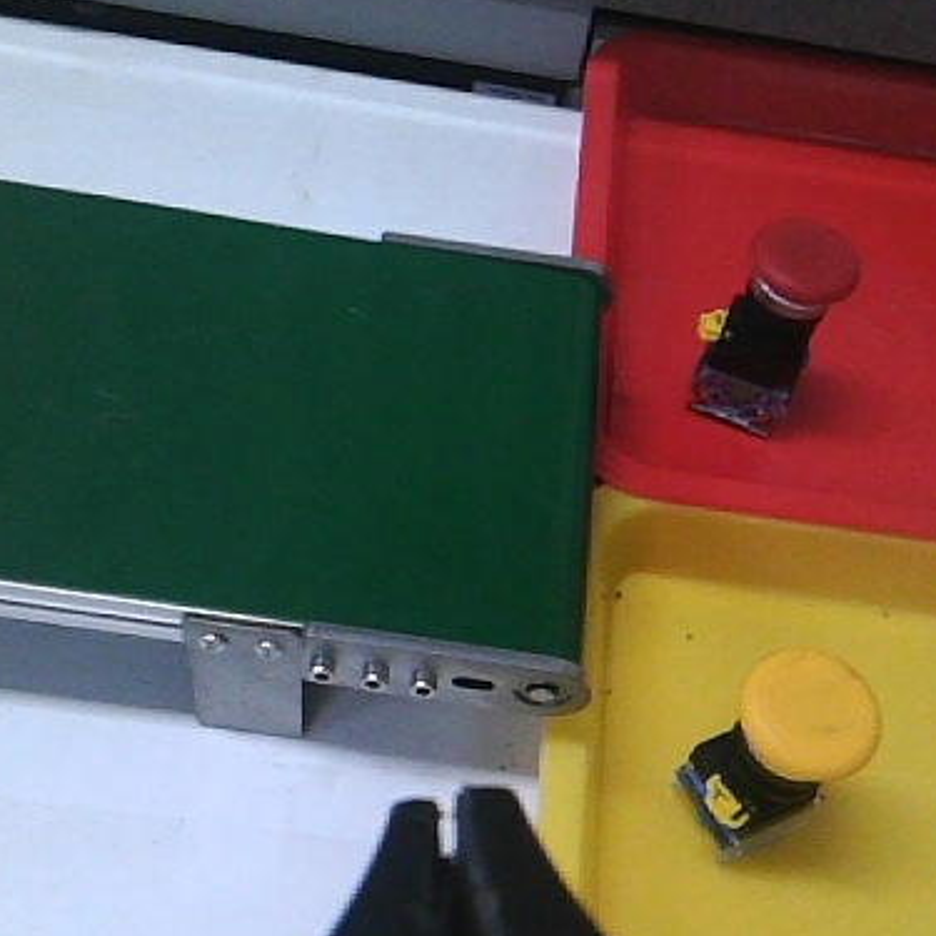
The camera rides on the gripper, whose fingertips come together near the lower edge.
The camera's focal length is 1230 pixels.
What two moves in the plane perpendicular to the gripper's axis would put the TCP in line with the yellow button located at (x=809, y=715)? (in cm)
Move 9.3 centimetres to the right and 8.4 centimetres down.
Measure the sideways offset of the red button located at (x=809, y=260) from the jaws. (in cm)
About 11.7 centimetres to the right.
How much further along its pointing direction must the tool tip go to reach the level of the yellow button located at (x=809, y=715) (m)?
I'd say 0.195 metres.
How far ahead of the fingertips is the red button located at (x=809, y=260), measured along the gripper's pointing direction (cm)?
Roughly 32.4 centimetres ahead of the tips.
